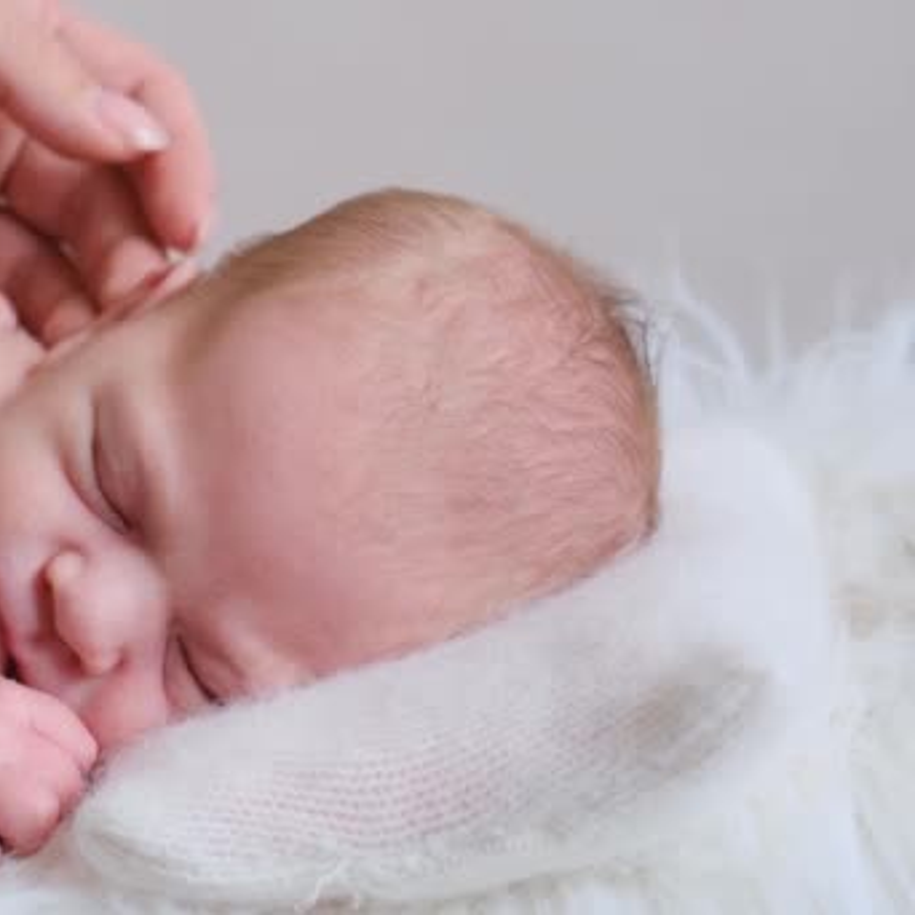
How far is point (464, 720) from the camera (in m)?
0.777
